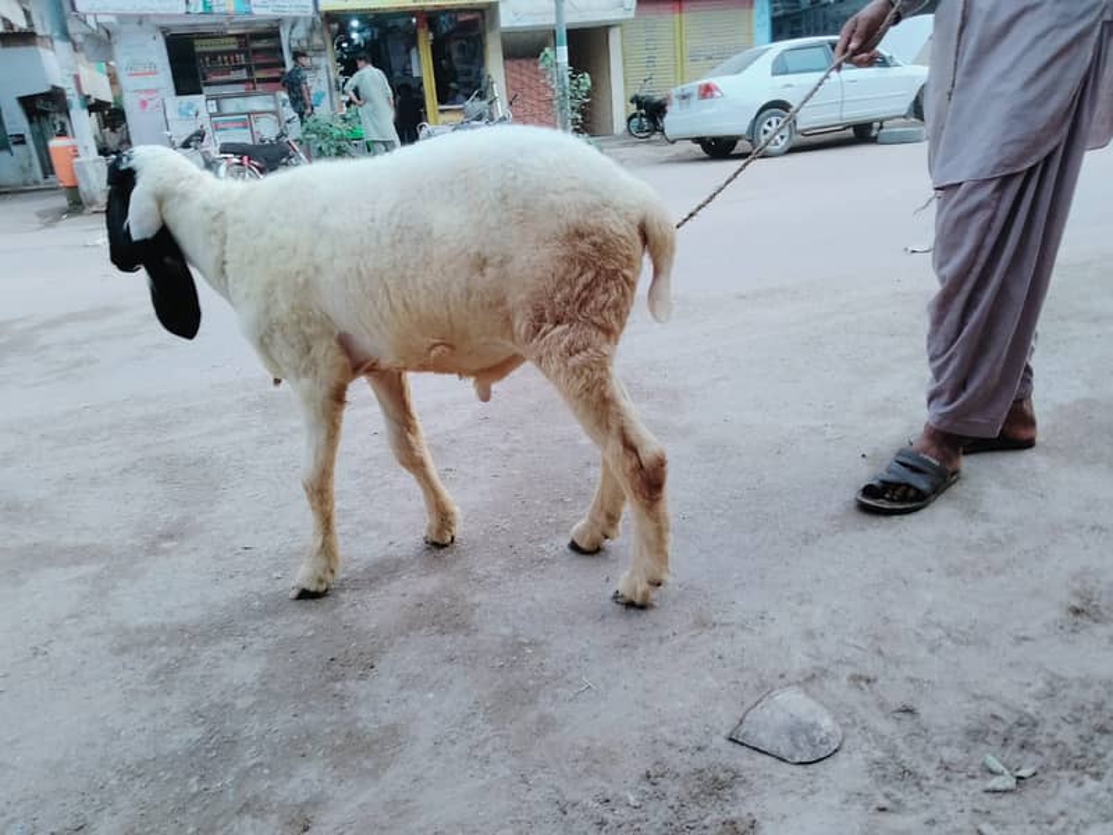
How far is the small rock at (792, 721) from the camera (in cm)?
193.3
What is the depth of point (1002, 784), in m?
1.731
